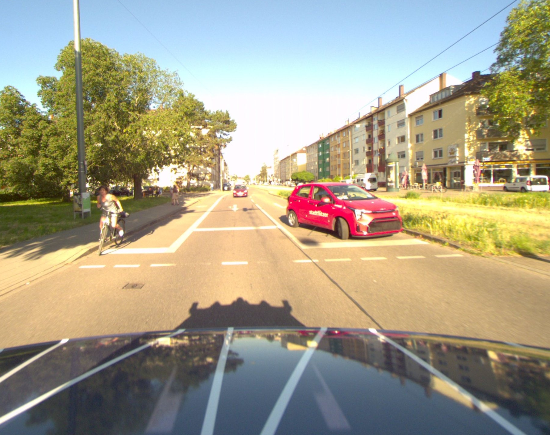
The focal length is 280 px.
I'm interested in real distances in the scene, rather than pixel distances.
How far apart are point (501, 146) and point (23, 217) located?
173 feet

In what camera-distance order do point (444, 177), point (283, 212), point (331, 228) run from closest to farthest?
point (331, 228) → point (283, 212) → point (444, 177)

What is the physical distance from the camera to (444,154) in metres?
43.3

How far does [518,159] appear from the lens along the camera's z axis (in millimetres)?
38107

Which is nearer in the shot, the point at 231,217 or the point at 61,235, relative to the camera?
the point at 61,235

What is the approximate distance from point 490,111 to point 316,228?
140ft

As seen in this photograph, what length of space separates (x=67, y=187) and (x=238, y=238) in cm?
2365

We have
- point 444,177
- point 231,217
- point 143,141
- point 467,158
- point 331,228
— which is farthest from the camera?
point 444,177

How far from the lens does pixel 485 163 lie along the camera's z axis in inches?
1544

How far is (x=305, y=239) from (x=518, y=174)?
43082mm

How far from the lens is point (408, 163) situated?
1992 inches

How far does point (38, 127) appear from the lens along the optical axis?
20693mm

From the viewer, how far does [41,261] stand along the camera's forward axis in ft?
18.0

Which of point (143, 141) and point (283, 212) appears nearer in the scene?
point (283, 212)

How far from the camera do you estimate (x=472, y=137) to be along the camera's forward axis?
129 feet

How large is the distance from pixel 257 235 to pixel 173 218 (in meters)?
6.89

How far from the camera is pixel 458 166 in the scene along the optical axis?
137 feet

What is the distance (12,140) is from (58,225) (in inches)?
708

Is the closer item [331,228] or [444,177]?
[331,228]

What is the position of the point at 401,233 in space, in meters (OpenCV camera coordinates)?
(2.94, 0.33, 7.30)

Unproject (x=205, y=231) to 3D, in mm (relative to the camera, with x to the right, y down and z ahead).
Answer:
(-2581, 510, 9783)

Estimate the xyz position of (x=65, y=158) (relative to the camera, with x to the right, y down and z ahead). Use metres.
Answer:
(-17.03, -4.66, 19.52)

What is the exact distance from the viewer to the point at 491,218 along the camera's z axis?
1139cm
